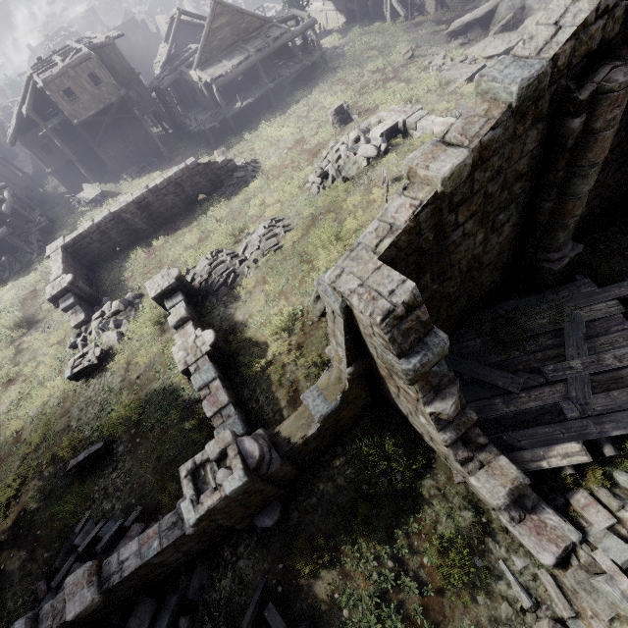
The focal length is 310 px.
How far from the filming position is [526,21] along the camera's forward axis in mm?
20312

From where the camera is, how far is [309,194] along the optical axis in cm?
1686

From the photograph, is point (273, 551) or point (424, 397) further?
point (273, 551)

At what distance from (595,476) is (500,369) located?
8.14ft

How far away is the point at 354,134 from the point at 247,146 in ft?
45.1

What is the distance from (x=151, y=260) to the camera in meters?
19.1

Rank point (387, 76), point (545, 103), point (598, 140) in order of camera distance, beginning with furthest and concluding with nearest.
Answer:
point (387, 76)
point (598, 140)
point (545, 103)

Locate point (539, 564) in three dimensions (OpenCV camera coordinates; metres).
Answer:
(4.04, 4.49, 5.63)

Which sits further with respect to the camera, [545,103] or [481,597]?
[481,597]

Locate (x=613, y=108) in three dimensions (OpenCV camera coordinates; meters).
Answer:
(4.76, -3.27, 4.99)

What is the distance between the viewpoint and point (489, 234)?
6301 mm

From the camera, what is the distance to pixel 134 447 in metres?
11.0

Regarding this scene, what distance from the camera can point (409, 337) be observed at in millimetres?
4500

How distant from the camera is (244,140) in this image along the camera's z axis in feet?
90.8

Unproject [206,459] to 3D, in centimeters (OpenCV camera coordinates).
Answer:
(-235, 319, 687)

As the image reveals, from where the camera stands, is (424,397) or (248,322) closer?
(424,397)

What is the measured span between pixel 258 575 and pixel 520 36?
31.0m

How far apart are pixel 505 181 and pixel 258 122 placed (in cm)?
2982

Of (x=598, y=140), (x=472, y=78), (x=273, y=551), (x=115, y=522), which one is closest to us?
(x=598, y=140)

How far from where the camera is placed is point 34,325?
60.7ft

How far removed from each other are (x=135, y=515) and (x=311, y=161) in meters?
19.1

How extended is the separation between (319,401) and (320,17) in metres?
54.4

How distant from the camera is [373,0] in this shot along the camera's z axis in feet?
120
